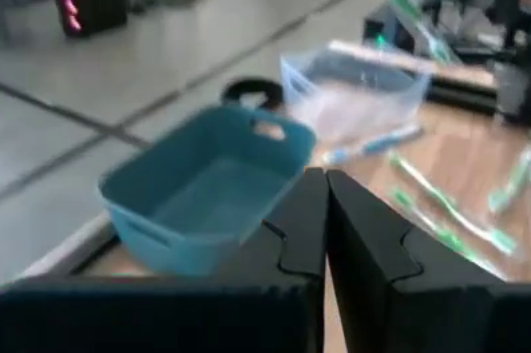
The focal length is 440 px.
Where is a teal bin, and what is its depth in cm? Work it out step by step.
Pixel: (191, 193)
Edge pixels: (124, 245), (304, 125)
Apparent size = sqrt((304 - 124)^2 + (245 - 125)^2) = 216 px
Physical size ≈ 21.9 cm
Distance = focal length * physical size / apparent size = 440 * 21.9 / 216 = 44.6 cm
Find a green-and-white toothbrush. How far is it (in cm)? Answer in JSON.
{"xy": [491, 236], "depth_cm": 44.6}
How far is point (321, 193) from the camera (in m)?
0.089
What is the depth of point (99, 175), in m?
1.884
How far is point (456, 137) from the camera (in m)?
0.623
